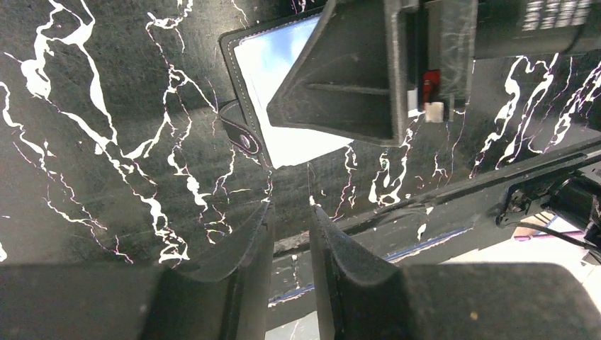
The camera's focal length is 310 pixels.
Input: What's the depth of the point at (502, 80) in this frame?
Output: 285 millimeters.
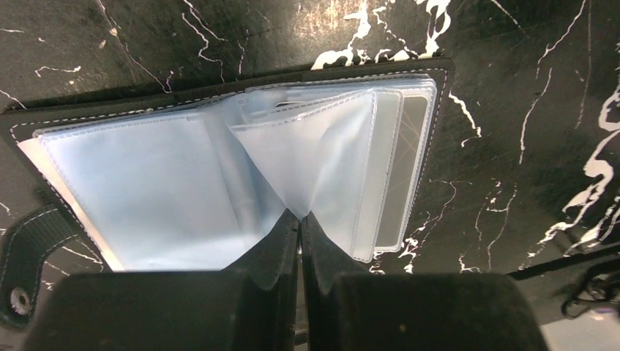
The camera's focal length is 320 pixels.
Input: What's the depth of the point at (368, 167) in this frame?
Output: 136 millimeters.
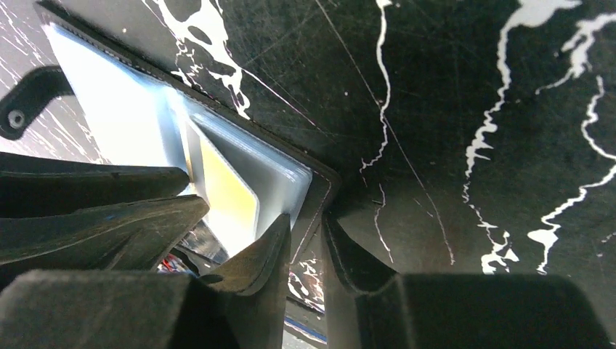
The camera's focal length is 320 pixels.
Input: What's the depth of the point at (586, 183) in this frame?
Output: 76 millimeters.
